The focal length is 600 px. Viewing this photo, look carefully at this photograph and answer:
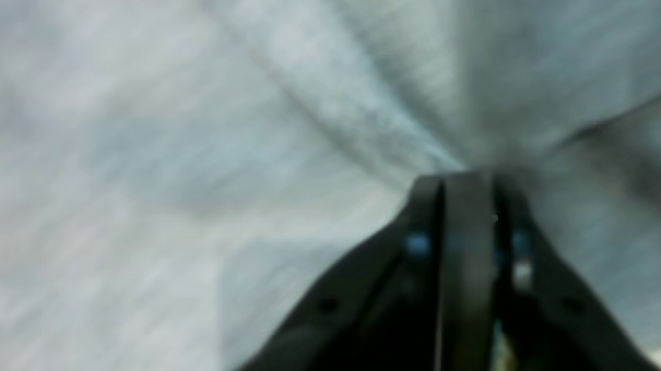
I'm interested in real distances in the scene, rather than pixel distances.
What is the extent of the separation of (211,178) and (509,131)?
69mm

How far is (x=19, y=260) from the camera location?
153mm

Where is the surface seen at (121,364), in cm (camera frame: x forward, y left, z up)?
(15.4, 4.9, -4.4)

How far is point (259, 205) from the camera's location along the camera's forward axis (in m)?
0.145

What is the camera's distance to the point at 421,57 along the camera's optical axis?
13.4cm

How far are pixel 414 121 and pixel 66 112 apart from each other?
0.075 meters

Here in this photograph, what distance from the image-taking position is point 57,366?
0.512 feet

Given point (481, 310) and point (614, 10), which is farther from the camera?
point (614, 10)

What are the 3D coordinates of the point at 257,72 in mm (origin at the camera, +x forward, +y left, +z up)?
(140, 15, 24)

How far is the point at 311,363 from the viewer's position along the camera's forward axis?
75 millimetres

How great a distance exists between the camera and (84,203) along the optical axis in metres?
0.149

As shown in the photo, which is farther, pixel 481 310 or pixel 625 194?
pixel 625 194

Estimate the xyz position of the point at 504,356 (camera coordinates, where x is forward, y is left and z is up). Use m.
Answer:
(0.094, -0.029, -0.029)

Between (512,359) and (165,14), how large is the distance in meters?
0.102

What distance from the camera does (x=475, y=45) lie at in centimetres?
13.2

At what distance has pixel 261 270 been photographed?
14.8 centimetres

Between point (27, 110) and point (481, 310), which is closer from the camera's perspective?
point (481, 310)

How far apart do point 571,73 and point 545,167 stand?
2.2cm

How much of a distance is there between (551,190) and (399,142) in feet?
0.124

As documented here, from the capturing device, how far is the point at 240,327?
5.90 inches

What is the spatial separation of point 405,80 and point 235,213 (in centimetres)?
5.0
